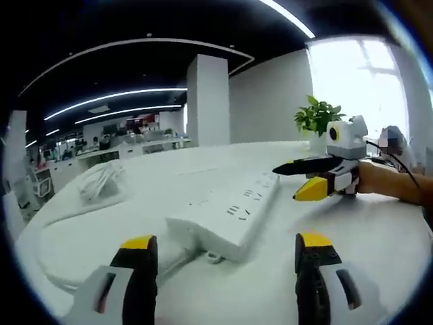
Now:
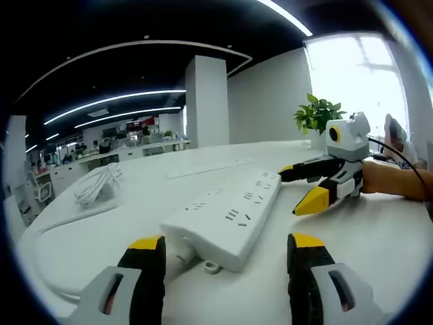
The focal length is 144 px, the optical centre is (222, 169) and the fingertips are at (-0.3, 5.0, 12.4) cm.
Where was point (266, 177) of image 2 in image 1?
[265, 176]
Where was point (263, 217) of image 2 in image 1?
[262, 212]
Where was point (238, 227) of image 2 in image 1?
[239, 221]
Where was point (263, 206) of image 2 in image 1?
[262, 203]
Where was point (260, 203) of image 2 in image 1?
[259, 200]
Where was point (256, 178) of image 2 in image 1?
[256, 177]
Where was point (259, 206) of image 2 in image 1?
[258, 202]
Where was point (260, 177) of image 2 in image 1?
[260, 176]
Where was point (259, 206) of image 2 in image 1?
[258, 203]
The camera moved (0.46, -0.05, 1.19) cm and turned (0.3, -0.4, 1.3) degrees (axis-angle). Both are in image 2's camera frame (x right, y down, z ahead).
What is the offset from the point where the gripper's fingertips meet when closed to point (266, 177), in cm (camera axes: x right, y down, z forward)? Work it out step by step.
Same point in image 1: (265, 176)
Lens distortion: small
With the camera's turn undone = (265, 176) rotated by (-0.3, 0.4, -1.3) degrees = (266, 176)
Parallax in y = 176 - 177 = -1 px, too small to triangulate
Depth ≈ 21.8 cm
Right of the camera ≈ 6.9 cm
Down from the camera ≈ 1.1 cm
Offset = (right, down, depth) - fingertips = (6.9, 1.1, 21.8) - (-0.3, 5.0, 12.4) = (7.2, -3.9, 9.4) cm
Between the fingers? no
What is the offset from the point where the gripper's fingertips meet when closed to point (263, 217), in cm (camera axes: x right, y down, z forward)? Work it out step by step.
Same point in image 1: (262, 212)
Lens distortion: small
With the camera's turn undone = (262, 212) rotated by (-0.3, 0.4, -1.3) degrees = (264, 212)
Parallax in y = 212 - 217 = -5 px, too small to triangulate
Depth ≈ 13.2 cm
Right of the camera ≈ 4.0 cm
Down from the camera ≈ 4.6 cm
Offset = (right, down, depth) - fingertips = (4.0, 4.6, 13.2) - (-0.3, 5.0, 12.4) = (4.3, -0.4, 0.8) cm
Between the fingers? maybe
